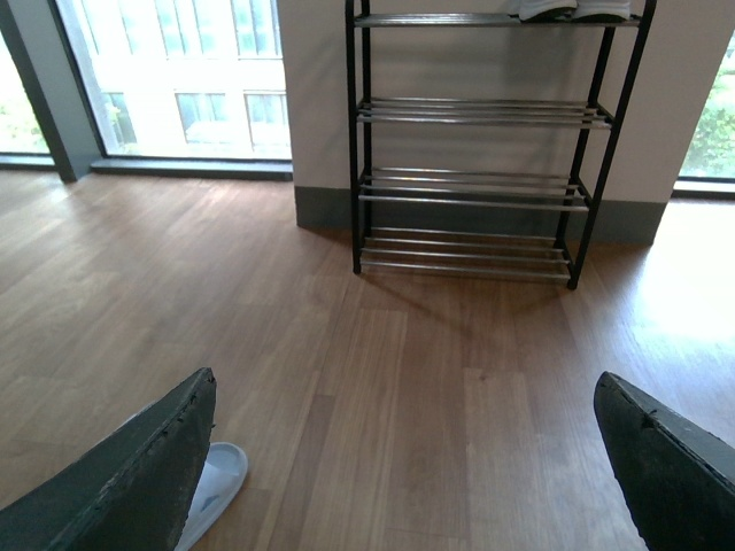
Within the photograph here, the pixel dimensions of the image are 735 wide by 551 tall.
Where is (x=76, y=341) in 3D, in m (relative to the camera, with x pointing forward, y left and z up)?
(0.881, 0.566, -0.118)

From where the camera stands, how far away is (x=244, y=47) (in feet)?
4.911

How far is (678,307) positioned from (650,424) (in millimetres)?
1079

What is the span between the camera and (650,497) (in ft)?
0.268

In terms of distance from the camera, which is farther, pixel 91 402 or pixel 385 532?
pixel 91 402

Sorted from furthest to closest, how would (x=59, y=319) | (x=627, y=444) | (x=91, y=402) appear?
(x=59, y=319) → (x=91, y=402) → (x=627, y=444)

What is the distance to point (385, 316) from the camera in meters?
0.948

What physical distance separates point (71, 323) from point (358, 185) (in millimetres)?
674

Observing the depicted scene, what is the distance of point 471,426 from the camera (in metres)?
0.712

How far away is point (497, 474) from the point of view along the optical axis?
643 millimetres

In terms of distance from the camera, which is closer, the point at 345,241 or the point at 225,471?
the point at 225,471

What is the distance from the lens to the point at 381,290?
1027mm

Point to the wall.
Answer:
[316,103]

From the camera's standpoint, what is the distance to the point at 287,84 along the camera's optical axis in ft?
3.615

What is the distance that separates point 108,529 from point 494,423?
720 millimetres

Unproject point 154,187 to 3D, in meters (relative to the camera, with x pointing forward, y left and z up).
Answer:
(1.536, 0.720, 0.316)

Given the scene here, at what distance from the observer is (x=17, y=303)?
3.238 feet

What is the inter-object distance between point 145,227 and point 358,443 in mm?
947
